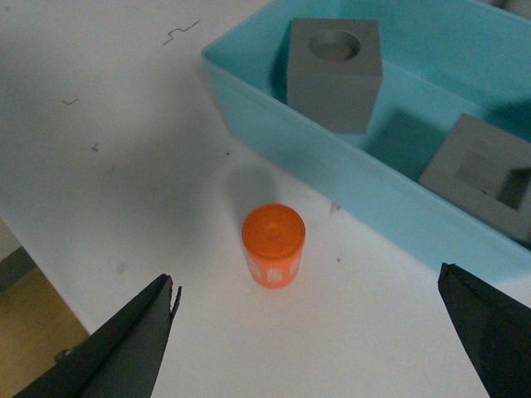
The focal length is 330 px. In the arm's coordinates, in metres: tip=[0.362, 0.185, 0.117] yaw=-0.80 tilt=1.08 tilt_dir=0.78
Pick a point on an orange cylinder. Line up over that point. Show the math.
Orange cylinder: pixel (274, 230)
Spot straight below the gripper: (276, 359)
Error right in the picture ≈ -0.003 m
Error up in the picture ≈ 0.076 m
Picture right, in the arm's axes = (cos(yaw), sin(yaw)) = (cos(-0.80), sin(-0.80)) = (0.697, -0.717)
Picture up, in the arm's axes = (-sin(yaw), cos(yaw)) = (0.717, 0.697)
Move = error right × picture right + error up × picture up = -0.003 × (0.697, -0.717) + 0.076 × (0.717, 0.697) = (0.052, 0.055) m
Goal = tip + move = (0.362, 0.185) + (0.052, 0.055) = (0.414, 0.240) m
Distance to move = √(0.052² + 0.055²) = 0.076 m
Lined up to begin with (within 0.02 m)? 0.076 ≥ 0.02, so no
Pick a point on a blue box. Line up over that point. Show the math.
Blue box: pixel (456, 54)
Spot straight below the gripper: (276, 359)
Error right in the picture ≈ 0.204 m
Error up in the picture ≈ 0.306 m
Picture right, in the arm's axes = (cos(yaw), sin(yaw)) = (cos(-0.80), sin(-0.80)) = (0.697, -0.717)
Picture up, in the arm's axes = (-sin(yaw), cos(yaw)) = (0.717, 0.697)
Move = error right × picture right + error up × picture up = 0.204 × (0.697, -0.717) + 0.306 × (0.717, 0.697) = (0.362, 0.067) m
Goal = tip + move = (0.362, 0.185) + (0.362, 0.067) = (0.724, 0.252) m
Distance to move = √(0.362² + 0.067²) = 0.368 m
Lined up to begin with (within 0.02 m)? 0.368 ≥ 0.02, so no
